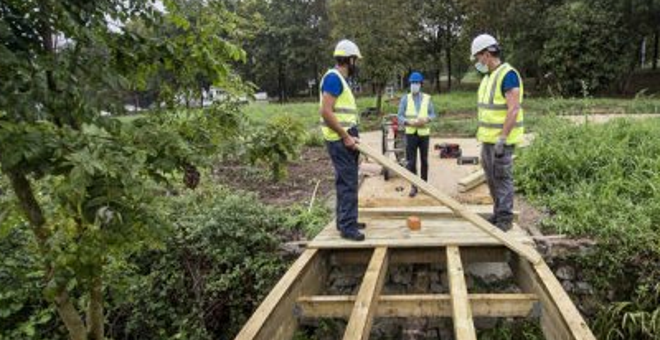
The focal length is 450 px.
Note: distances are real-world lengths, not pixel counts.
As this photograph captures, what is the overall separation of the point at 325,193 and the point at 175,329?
2686mm

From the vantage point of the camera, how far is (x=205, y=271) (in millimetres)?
4582

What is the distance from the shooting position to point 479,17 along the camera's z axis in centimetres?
2117

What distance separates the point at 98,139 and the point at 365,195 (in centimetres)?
386

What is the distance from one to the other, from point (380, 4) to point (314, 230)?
45.1 feet

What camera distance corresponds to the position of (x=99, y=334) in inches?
113

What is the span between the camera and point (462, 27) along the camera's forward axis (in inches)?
989

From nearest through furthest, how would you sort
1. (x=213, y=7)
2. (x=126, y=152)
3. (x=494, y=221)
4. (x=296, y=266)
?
(x=126, y=152) < (x=213, y=7) < (x=296, y=266) < (x=494, y=221)

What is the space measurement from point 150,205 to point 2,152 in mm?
569

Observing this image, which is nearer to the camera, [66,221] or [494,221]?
[66,221]

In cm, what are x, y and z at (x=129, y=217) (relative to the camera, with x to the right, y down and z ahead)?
(-84, 22, 214)

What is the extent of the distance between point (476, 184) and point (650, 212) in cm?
203

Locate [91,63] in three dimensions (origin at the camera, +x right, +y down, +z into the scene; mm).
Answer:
(-994, -444, 2231)

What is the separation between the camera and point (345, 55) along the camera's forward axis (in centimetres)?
398

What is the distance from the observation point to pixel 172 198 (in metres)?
5.57

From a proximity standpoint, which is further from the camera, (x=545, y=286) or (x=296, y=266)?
(x=296, y=266)

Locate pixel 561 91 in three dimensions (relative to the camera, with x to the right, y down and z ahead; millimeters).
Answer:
(10005, -3403, 18228)

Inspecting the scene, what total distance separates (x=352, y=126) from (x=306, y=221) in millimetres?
1222

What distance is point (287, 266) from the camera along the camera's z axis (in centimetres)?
439

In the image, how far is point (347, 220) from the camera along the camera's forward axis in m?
4.03

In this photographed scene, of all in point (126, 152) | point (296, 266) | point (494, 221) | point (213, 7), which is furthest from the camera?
point (494, 221)

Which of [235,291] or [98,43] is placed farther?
[235,291]

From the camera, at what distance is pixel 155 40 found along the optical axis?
102 inches
